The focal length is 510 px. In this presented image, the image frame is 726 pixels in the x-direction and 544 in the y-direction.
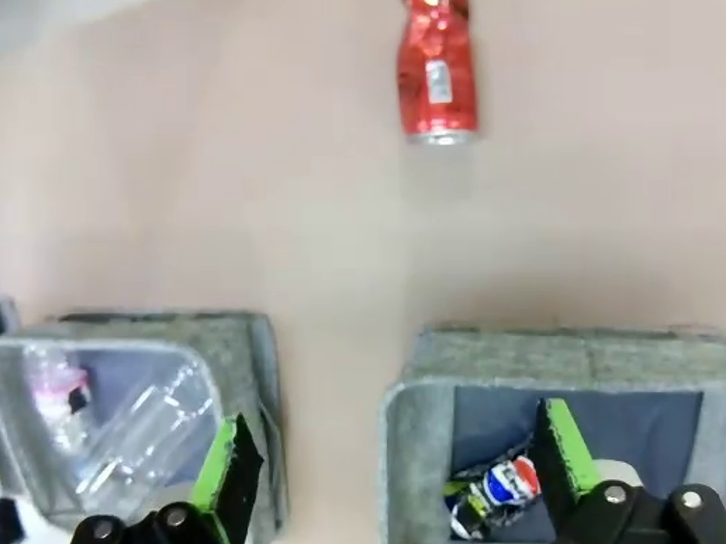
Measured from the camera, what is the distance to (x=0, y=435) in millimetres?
465

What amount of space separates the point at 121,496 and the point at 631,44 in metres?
0.65

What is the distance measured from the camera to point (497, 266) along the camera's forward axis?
38.2cm

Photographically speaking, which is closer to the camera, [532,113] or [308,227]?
[532,113]

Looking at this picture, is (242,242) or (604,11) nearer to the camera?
(604,11)

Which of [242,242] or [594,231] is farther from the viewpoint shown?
[242,242]

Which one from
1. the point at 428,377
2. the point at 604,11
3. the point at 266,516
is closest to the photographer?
the point at 428,377

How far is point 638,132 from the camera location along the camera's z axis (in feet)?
1.13

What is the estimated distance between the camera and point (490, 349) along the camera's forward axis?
329 millimetres

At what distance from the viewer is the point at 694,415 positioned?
343mm

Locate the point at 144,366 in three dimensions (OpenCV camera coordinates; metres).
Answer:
(-0.214, 0.089, 0.466)

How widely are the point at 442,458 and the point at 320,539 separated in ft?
0.53

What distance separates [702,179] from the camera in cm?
33.3

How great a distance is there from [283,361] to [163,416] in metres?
0.15

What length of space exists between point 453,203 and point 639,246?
5.82 inches

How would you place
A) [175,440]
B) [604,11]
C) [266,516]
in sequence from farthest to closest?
[175,440] → [266,516] → [604,11]

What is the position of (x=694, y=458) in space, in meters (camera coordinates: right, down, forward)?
(0.273, 0.151, 0.343)

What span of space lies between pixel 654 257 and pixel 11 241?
0.66 m

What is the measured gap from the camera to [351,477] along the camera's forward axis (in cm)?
43.1

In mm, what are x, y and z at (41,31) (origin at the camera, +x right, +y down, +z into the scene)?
(-1181, -898, 1488)

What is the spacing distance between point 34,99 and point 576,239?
1.879ft

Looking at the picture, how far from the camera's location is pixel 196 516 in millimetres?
96

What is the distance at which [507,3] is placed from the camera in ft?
1.17
